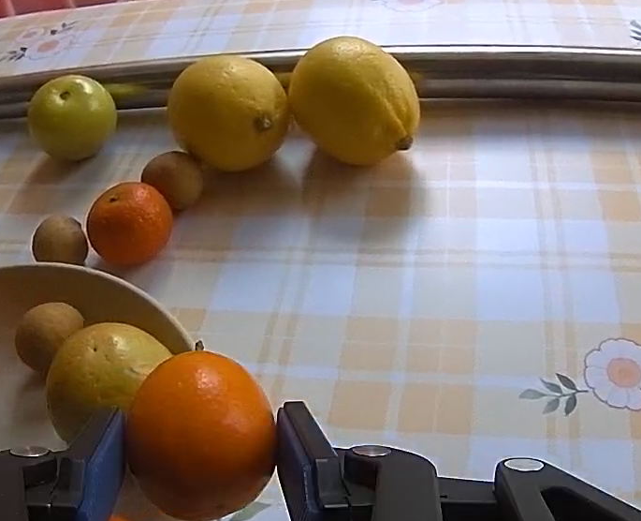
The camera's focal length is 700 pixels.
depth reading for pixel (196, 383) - 0.134 m
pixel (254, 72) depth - 0.311 m
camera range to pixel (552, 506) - 0.085 m
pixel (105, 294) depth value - 0.258 m
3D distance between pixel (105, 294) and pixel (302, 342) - 0.078 m
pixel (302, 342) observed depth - 0.263 m
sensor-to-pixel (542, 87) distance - 0.336 m
